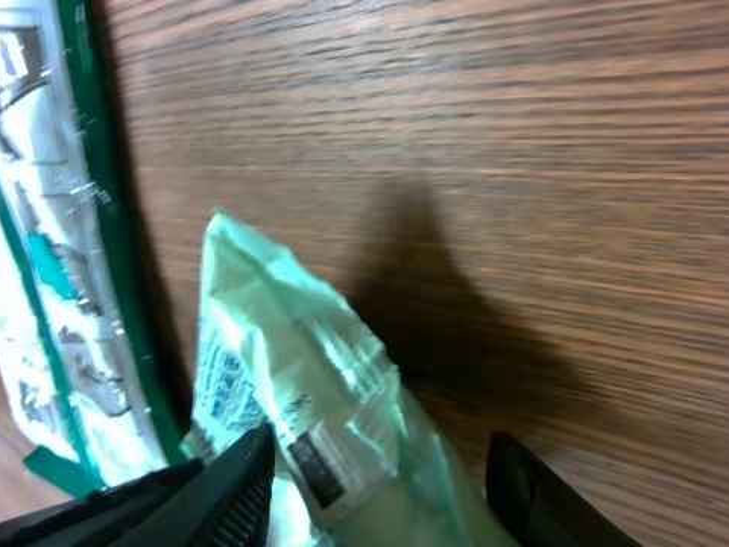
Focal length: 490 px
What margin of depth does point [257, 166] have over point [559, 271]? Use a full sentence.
The front-to-back separation from point [559, 271] back to point [257, 166] is 34 millimetres.
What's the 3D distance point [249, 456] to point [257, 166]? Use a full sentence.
A string stretched from point [249, 456] to point [257, 166] would measure 67 millimetres.
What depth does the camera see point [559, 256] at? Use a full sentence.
The estimated depth of point [559, 256] from the camera is 84 millimetres.
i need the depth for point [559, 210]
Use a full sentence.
Looking through the camera, point [559, 210] is about 81 millimetres away.
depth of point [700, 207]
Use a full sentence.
From where the picture was taken, point [700, 207] is about 69 millimetres away.
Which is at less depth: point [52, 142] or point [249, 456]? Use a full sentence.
Looking at point [52, 142] and point [249, 456], what sits nearer the lens is point [249, 456].
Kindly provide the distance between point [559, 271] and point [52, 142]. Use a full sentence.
Measured point to point, point [559, 271] and point [52, 142] are 137 millimetres apart.
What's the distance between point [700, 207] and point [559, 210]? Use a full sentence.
The real-world distance between point [700, 207] and point [559, 210] is approximately 20 millimetres.
